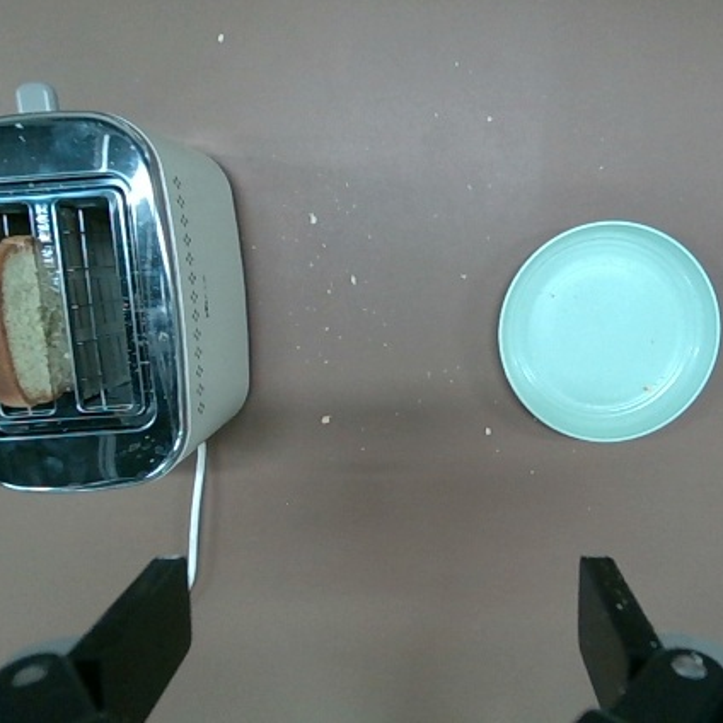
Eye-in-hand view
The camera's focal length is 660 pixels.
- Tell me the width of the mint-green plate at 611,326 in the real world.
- 19.9 cm
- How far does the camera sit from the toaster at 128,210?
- 41.5 cm
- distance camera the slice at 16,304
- 39.1 cm
